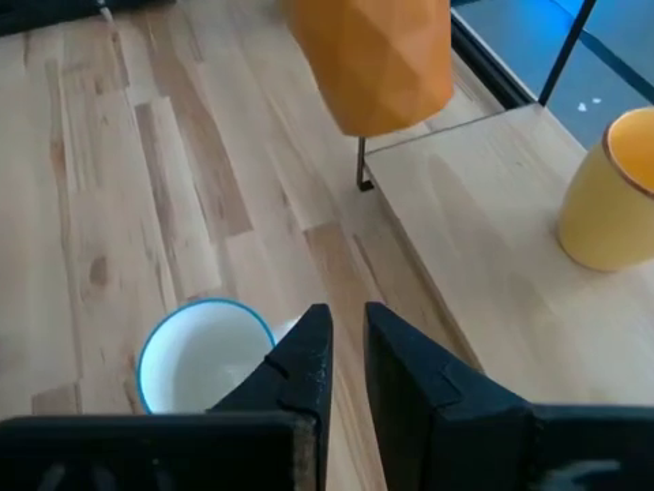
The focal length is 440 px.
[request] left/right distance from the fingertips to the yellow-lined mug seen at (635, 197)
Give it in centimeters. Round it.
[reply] Right: 19 cm
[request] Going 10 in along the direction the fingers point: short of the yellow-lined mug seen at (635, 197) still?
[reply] No
